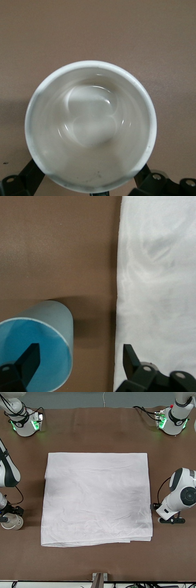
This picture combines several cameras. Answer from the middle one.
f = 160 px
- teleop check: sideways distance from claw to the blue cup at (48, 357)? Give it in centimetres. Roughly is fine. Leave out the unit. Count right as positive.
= -4
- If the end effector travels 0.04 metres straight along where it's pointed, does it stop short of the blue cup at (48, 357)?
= no
